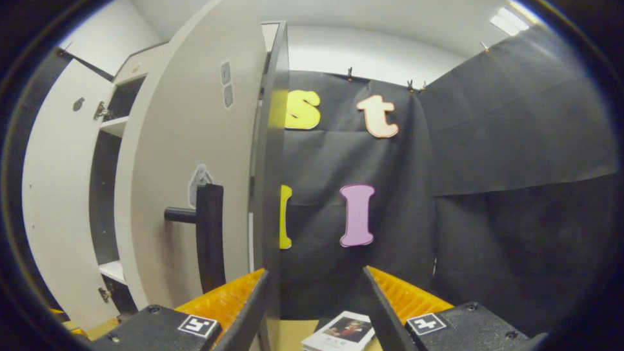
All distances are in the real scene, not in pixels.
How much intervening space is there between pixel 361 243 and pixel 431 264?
0.400 meters

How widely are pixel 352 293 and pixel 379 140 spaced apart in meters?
0.796

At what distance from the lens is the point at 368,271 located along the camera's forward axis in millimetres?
129

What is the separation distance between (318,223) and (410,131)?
2.210ft

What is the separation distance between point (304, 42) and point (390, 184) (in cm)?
111.0

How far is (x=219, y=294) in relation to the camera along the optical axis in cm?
9.4

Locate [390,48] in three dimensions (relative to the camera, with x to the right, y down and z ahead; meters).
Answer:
(0.545, -1.022, 1.104)

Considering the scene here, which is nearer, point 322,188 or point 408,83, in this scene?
point 322,188

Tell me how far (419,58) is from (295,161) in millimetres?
1234

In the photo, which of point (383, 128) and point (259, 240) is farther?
point (383, 128)

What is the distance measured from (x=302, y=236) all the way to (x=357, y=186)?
12.71 inches

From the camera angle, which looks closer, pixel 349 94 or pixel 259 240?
pixel 259 240

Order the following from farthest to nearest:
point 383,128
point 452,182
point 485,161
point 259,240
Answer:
point 383,128
point 452,182
point 485,161
point 259,240

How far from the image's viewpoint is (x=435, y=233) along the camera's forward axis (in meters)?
0.804

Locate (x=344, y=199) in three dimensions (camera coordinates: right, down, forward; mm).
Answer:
(132, 111, 827)

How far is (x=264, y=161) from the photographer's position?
321 mm

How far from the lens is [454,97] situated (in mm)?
745

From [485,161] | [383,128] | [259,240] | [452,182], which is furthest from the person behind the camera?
[383,128]

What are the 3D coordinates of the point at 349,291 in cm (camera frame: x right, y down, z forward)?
(16.9, 58.0, 76.6)

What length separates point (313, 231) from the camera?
793 millimetres

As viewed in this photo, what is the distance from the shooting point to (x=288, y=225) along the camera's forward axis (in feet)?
2.614

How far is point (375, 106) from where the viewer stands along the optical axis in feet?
3.090

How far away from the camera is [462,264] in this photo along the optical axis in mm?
642
